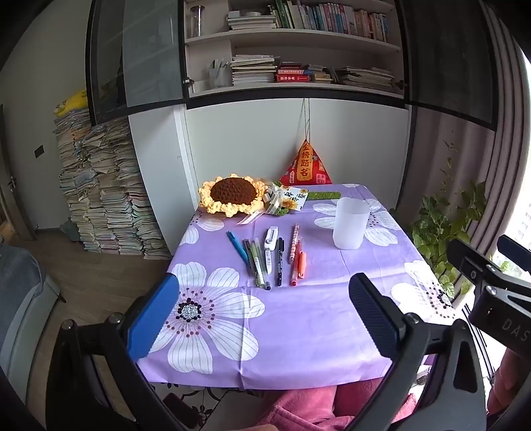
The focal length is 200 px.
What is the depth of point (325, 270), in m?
0.382
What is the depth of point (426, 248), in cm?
52.3
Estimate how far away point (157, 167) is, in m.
0.788
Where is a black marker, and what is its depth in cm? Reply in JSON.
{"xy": [281, 241], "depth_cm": 45.9}
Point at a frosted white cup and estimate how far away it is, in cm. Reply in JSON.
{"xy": [349, 235], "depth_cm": 40.5}
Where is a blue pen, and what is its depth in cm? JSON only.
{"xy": [233, 238], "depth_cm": 47.6}
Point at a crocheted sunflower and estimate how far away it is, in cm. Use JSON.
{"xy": [235, 193], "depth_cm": 54.3}
